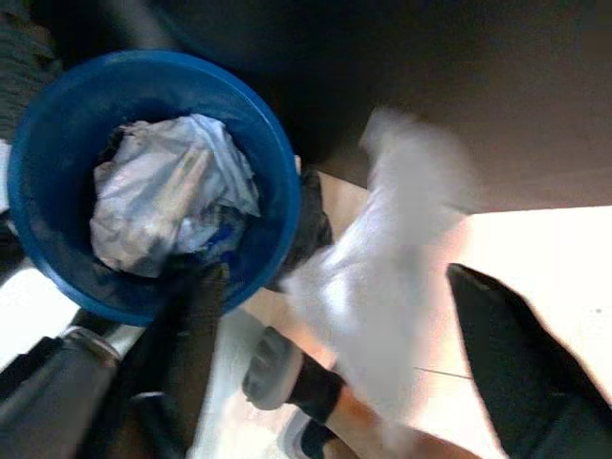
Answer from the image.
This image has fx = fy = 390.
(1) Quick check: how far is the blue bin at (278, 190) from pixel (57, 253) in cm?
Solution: 27.7 cm
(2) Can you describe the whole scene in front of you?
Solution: I'm looking down at a light-colored floor beside a dark surface, with a round container on the left holding crumpled, pale, plastic-looking material. A blurry whitish item is near the middle, and dark gripper fingers reach in from the bottom. Part of a person's bare limb and some dark and grey items are also visible near the bottom.
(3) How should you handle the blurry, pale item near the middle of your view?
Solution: Pinch it gently but firmly between the fingers, since it looks light and flimsy and could slip or tear.
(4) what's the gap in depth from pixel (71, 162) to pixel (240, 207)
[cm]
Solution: 12.8 cm
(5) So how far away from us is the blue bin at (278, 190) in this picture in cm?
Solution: 54.7 cm
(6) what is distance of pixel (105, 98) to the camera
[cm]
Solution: 47.4 cm
